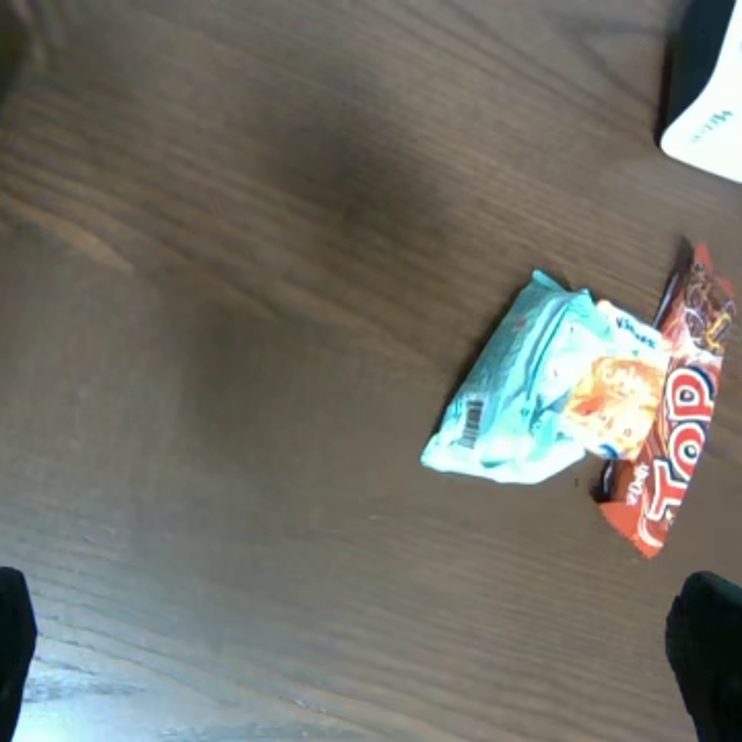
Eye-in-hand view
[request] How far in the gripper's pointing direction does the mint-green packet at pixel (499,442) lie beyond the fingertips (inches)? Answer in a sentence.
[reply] Depth-wise, along the approach, the mint-green packet at pixel (499,442) lies in front of the fingers by 7.9 in.
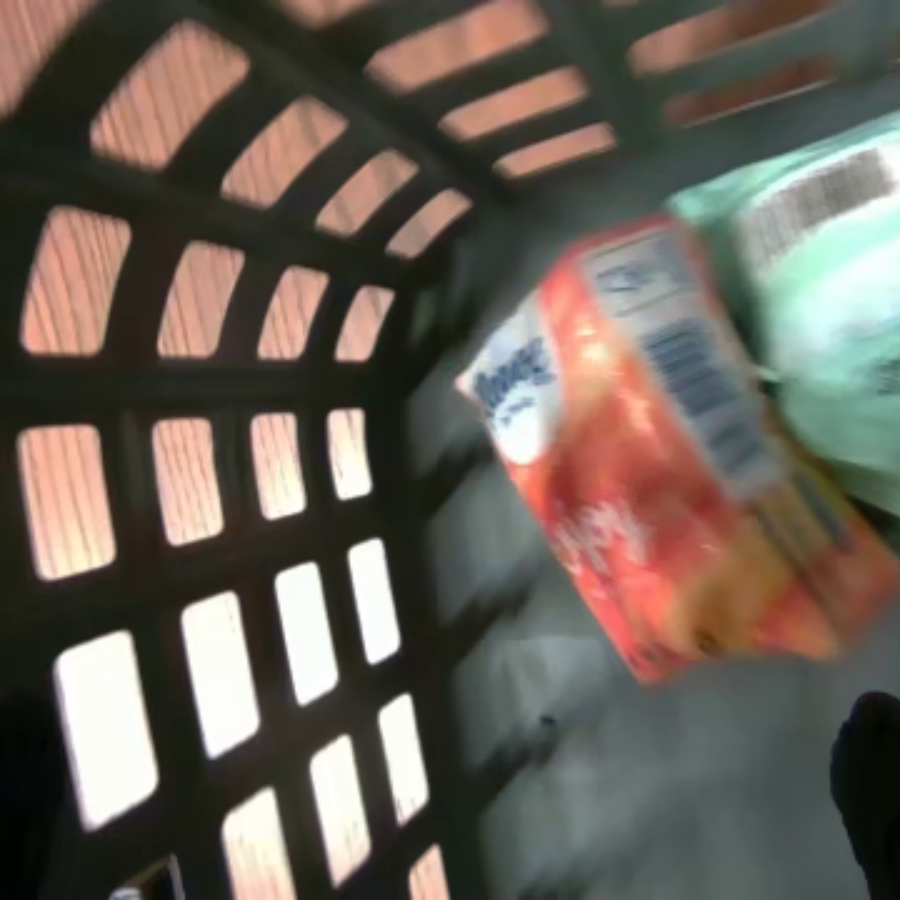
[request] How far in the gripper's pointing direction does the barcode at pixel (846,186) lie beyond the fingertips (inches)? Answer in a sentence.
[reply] Depth-wise, along the approach, the barcode at pixel (846,186) lies in front of the fingers by 2.4 in.
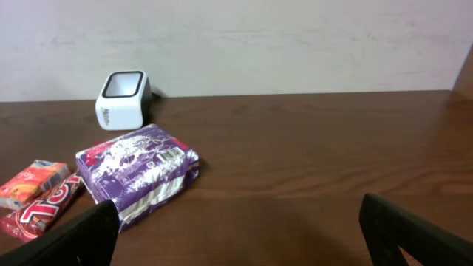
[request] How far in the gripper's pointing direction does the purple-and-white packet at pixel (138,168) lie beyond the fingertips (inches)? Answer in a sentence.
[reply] Depth-wise, along the approach, the purple-and-white packet at pixel (138,168) lies in front of the fingers by 6.5 in.
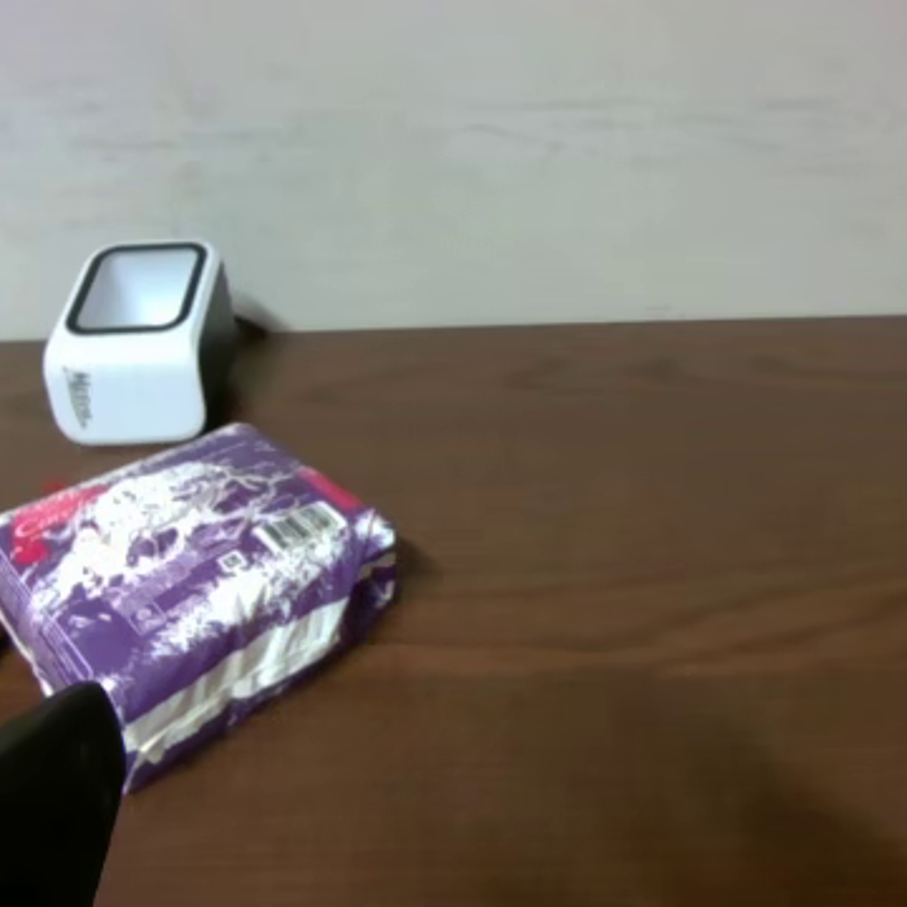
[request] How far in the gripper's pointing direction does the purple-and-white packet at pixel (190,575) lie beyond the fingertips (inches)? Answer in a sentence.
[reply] Depth-wise, along the approach, the purple-and-white packet at pixel (190,575) lies in front of the fingers by 6.5 in.
